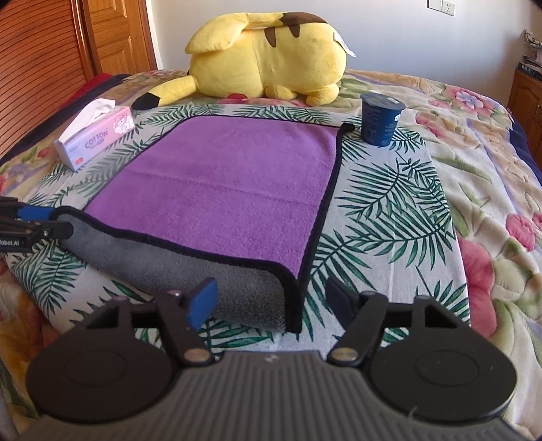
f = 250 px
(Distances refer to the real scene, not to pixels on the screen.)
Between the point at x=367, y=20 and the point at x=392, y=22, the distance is 0.147 m.
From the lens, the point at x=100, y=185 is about 0.290 m away.
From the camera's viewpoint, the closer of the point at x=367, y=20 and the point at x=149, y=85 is the point at x=149, y=85.
